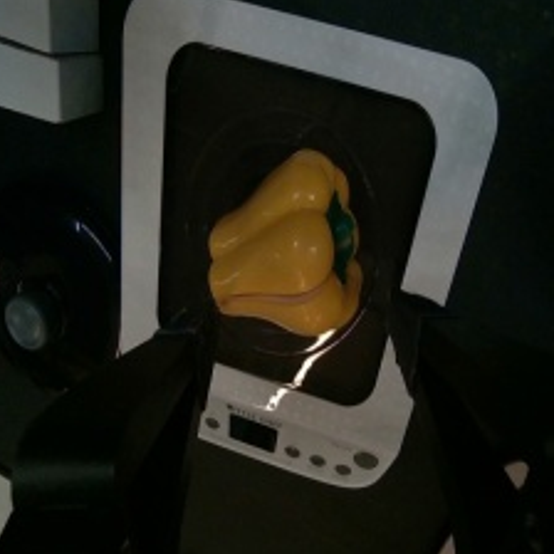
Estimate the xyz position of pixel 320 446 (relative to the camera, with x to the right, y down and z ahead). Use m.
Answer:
(0.023, 0.067, 0.207)

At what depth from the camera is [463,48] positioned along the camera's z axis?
0.498 ft

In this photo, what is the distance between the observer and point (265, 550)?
0.26 metres

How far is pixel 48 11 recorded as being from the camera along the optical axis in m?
0.15

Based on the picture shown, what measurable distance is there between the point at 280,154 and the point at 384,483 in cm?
15.2

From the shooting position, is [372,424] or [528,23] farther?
[372,424]

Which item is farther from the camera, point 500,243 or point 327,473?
point 327,473

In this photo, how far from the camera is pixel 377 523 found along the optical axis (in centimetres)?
23.1

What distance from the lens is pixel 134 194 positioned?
0.18 metres

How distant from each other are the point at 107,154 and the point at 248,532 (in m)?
0.20

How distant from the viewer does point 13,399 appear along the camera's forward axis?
27.8 cm

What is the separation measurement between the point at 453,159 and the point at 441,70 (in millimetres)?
25

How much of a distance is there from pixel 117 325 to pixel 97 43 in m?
0.11

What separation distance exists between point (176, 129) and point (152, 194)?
26 millimetres

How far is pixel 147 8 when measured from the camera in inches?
6.10

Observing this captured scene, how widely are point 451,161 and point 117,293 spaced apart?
0.17 meters

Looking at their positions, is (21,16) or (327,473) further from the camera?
(327,473)

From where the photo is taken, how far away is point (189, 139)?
0.567ft

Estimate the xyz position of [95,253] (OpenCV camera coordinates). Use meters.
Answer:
(-0.097, -0.009, 0.208)

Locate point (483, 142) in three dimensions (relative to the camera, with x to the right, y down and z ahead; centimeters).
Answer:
(7.8, -3.8, 14.3)

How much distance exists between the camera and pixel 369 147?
15.6cm
